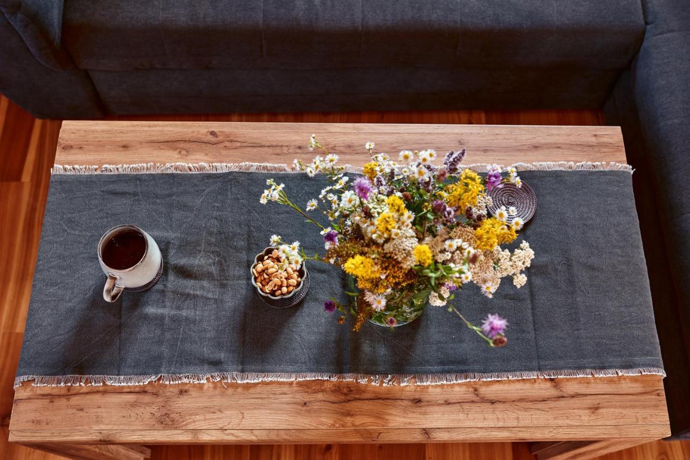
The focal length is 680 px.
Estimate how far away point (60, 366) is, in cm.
115.3
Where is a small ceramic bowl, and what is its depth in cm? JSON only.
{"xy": [285, 297], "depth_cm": 116.3}
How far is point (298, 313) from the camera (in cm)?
118.7
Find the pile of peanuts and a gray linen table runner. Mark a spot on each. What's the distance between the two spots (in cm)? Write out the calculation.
Pile of peanuts: at (276, 275), depth ≈ 115.6 cm
Gray linen table runner: at (305, 337), depth ≈ 117.3 cm
Offset across the image ≈ 11.8 cm
Depth offset = 117.3 − 115.6 = 1.7 cm
Distance = √(offset across the image² + depth offset²) = √(11.8² + 1.7²) = 11.9 cm
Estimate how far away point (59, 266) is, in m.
1.214
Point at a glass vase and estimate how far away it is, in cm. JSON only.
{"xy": [401, 308], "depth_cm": 107.2}
